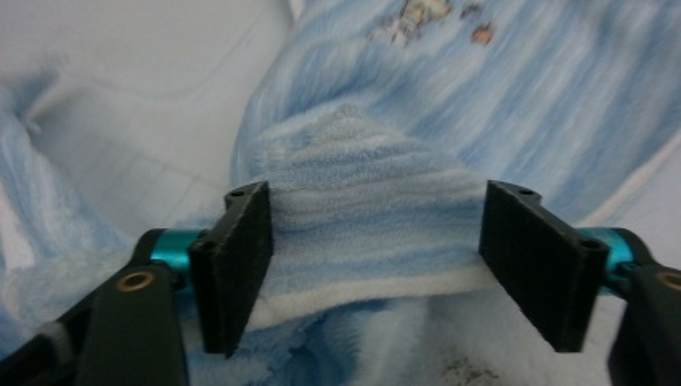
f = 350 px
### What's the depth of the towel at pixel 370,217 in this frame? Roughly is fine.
99 mm

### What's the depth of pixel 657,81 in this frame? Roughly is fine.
145 mm

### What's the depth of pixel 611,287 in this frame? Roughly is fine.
67 mm

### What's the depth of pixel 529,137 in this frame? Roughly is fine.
142 mm

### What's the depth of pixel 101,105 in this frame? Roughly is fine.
195 mm

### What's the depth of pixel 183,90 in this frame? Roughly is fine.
190 mm

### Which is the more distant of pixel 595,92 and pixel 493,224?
pixel 595,92

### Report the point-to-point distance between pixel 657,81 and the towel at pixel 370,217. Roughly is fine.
142 mm

